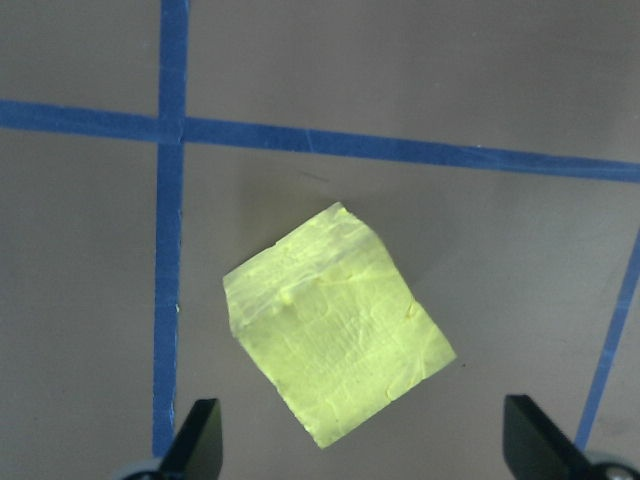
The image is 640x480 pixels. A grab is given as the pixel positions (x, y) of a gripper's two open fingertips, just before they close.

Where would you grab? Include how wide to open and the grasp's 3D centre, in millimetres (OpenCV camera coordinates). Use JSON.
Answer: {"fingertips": [[247, 370], [412, 252]], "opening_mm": 81, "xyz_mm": [2, 30, 185]}

